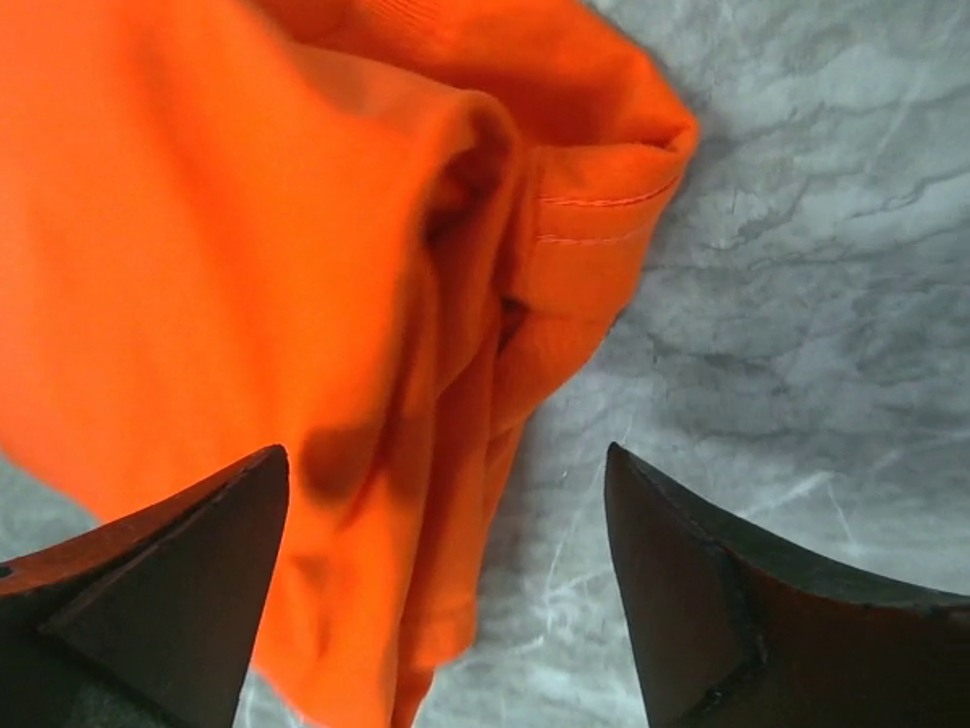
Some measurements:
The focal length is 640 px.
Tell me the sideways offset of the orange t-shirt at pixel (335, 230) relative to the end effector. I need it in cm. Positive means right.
-2.0
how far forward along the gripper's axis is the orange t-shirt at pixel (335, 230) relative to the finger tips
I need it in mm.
18
